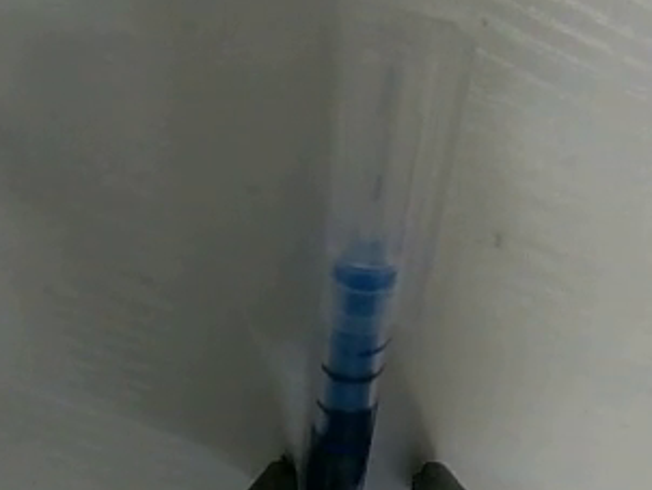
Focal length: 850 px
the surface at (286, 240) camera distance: 115 mm
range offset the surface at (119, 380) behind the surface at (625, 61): 30 mm
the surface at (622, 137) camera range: 106 mm
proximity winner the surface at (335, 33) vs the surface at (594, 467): the surface at (335, 33)
